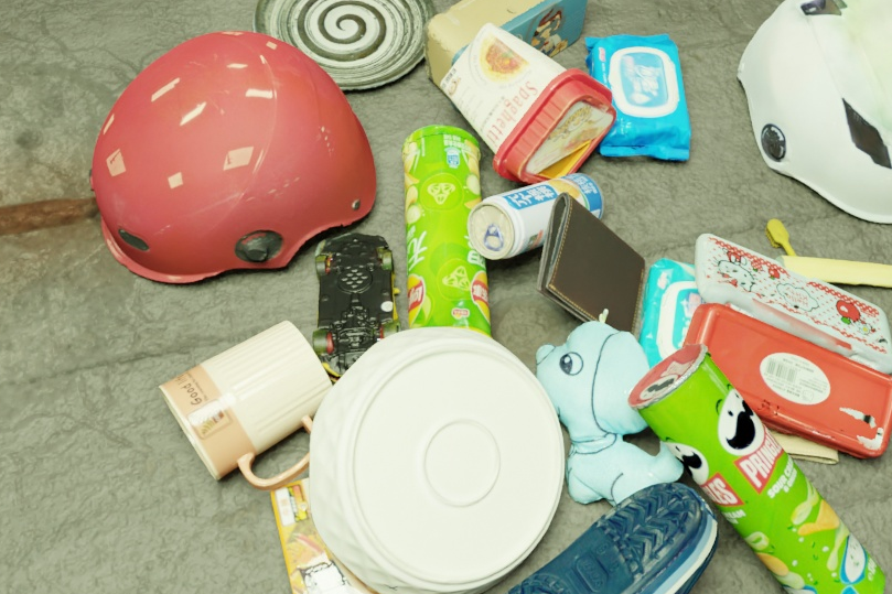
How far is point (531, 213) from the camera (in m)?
0.85
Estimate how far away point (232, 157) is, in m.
0.78
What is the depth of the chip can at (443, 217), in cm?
87.8
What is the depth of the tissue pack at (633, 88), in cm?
100.2
